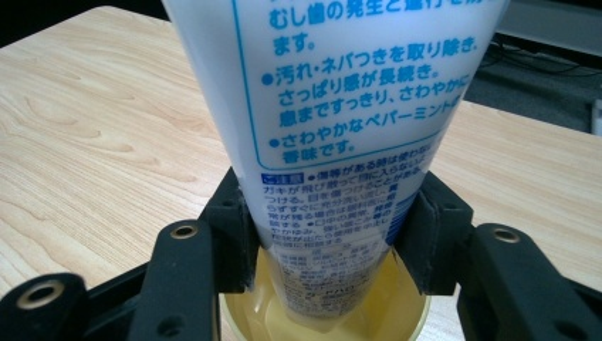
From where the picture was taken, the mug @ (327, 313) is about 4 in away.
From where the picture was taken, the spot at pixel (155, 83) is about 15 in away.
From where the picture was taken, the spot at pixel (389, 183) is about 3 in away.
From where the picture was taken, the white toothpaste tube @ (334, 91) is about 2 in away.
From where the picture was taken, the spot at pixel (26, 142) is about 13 in away.
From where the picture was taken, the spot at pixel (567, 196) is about 10 in away.
